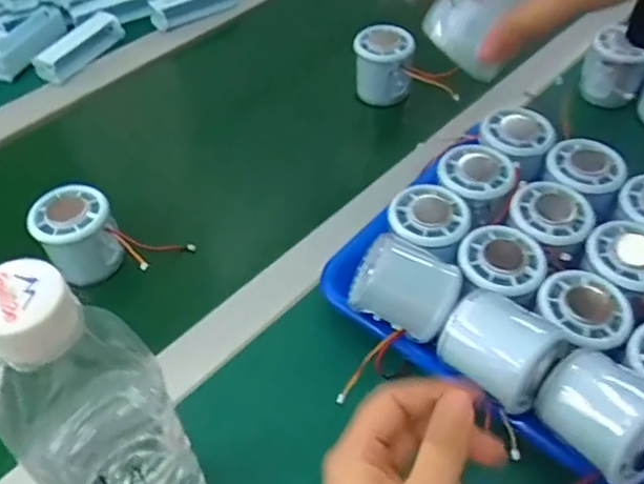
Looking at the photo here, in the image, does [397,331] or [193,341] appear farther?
[193,341]

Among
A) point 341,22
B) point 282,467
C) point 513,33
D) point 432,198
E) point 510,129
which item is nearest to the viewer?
point 513,33

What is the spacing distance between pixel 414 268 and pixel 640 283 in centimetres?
14.4

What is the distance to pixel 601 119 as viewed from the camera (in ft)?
2.045

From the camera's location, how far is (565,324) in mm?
387

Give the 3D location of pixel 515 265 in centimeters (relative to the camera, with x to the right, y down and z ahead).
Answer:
(12.8, 1.6, 41.8)

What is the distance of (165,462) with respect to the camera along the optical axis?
0.951 feet

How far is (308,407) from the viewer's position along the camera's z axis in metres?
0.428

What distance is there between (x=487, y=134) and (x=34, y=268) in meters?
0.375

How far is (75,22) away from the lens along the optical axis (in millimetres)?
731

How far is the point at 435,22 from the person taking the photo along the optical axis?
1.262 ft

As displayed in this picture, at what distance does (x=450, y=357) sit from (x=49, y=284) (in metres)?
0.254

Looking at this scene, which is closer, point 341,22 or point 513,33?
point 513,33

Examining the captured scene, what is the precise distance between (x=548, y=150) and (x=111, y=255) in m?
0.347

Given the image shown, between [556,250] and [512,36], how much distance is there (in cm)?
15.0

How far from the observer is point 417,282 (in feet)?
1.355

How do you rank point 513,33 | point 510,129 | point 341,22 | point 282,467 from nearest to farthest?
point 513,33, point 282,467, point 510,129, point 341,22

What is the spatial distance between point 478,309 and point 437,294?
33 millimetres

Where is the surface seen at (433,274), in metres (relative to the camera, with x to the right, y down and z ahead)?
(0.073, 0.021, 0.417)

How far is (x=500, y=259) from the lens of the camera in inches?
16.61

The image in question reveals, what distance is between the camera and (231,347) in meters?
0.506

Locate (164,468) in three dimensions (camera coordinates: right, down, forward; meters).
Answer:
(-0.072, 0.103, 0.290)

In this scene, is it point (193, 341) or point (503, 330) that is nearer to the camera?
point (503, 330)
